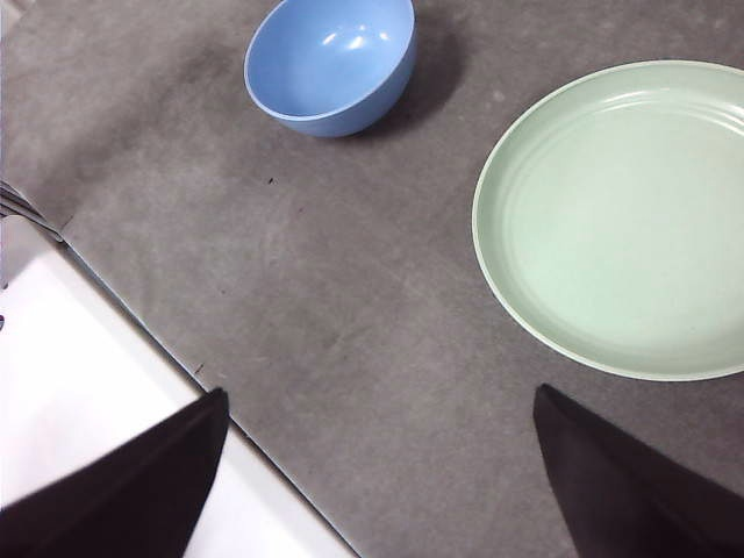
- For the hand to aim right at the blue bowl at (329, 63), up or down according to its camera?
- Up, toward the blue bowl at (329, 63).
- which way to nudge the arm for the green plate at (608, 208), left or right
- Going by the photo, right.
- Horizontal alignment with the blue bowl at (329, 63) requires moving which way, left or right?
- Left.
- Would moving the gripper 400 mm in its pointing direction leave it still before the green plate at (608, 208)?
- no
